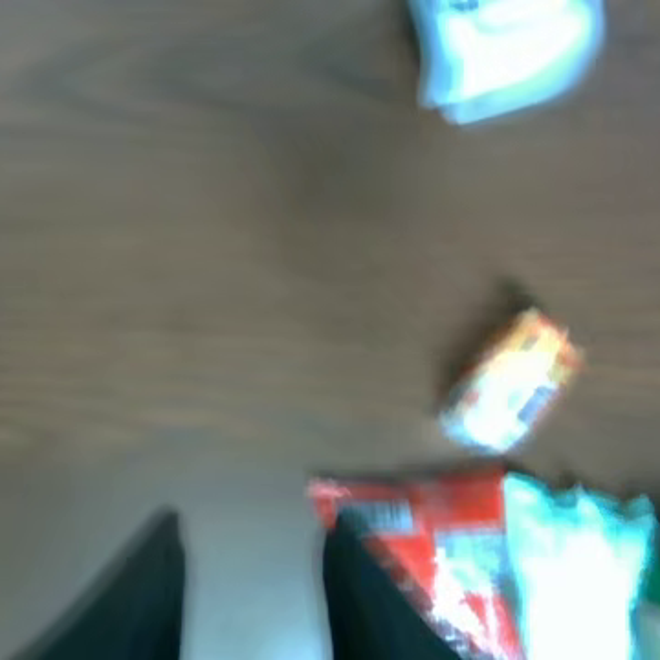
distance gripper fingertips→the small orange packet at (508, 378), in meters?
~0.251 meters
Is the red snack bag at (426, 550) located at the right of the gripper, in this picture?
Yes
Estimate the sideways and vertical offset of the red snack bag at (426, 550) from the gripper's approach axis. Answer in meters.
0.093 meters to the right, 0.167 meters down
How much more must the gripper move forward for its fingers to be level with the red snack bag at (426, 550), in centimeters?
~15.7 centimeters
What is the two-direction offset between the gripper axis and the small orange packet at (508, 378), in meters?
0.135 meters to the right, 0.085 meters down
